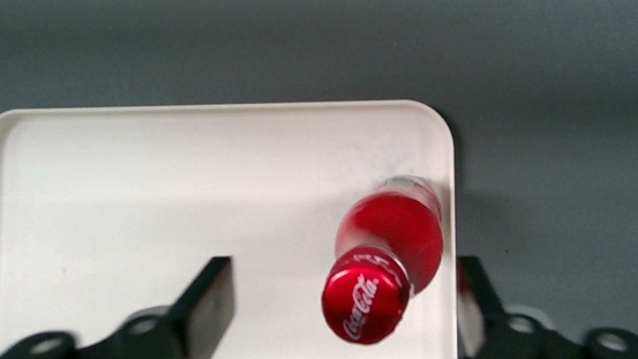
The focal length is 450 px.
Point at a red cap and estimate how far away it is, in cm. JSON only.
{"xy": [368, 288], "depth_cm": 14.9}
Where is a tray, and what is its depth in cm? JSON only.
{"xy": [117, 201], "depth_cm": 34.8}
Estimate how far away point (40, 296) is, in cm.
35.1
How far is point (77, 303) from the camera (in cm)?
34.7
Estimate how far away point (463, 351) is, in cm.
31.1
